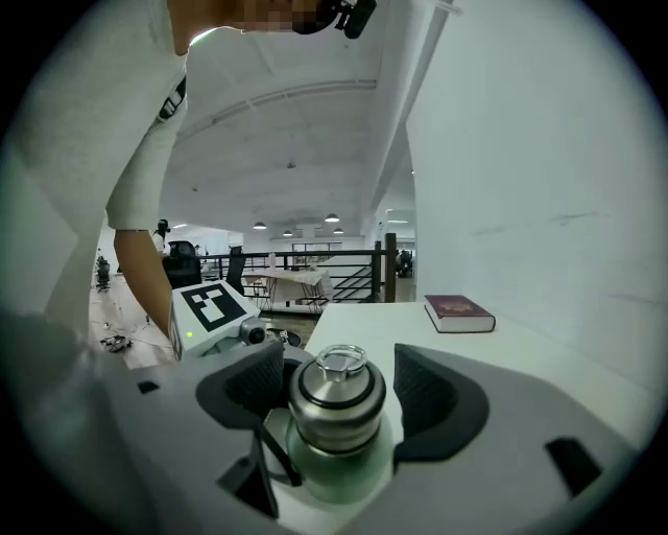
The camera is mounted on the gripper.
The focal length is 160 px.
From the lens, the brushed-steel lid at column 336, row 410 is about 5.8 cm away.
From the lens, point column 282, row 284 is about 215.4 cm away.
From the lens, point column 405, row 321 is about 44.8 cm away.
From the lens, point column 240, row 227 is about 501.5 cm away.
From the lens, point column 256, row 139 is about 258.7 cm away.
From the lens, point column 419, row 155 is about 96.5 cm away.
